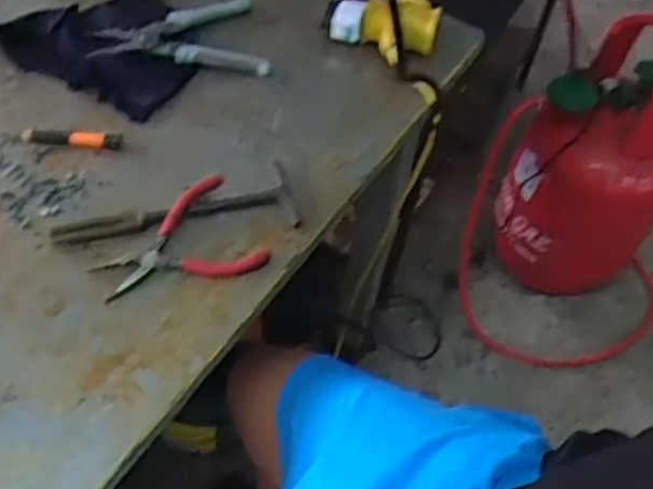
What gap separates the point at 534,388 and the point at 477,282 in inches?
10.49

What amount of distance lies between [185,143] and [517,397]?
3.262ft

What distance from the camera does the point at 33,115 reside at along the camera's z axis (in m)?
0.769

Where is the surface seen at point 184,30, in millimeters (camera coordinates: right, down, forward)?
(-158, -238, 847)

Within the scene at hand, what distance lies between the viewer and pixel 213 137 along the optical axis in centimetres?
75.0

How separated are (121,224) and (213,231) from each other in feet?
0.274

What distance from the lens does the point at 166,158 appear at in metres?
0.747

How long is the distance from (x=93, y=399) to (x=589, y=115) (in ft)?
3.453

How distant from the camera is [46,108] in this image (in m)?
0.767

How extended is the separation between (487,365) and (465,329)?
9.1 cm

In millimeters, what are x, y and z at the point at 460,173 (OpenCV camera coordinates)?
(288, -153, 1641)

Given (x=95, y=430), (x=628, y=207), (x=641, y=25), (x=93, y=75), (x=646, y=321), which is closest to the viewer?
(x=95, y=430)

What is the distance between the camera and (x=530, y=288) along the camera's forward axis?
166.2cm

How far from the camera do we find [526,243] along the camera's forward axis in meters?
1.524

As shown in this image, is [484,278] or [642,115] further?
[484,278]

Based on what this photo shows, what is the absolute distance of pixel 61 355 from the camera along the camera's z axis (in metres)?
0.626

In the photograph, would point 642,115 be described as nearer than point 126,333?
No

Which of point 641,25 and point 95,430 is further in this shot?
point 641,25

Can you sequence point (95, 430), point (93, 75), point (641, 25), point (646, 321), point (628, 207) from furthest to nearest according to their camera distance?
point (646, 321) → point (628, 207) → point (641, 25) → point (93, 75) → point (95, 430)

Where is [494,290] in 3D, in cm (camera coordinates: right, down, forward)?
(36.0, 10.0, 163.2)

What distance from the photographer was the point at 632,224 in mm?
1470

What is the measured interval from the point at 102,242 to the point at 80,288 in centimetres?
5.0

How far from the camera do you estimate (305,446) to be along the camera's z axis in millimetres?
618
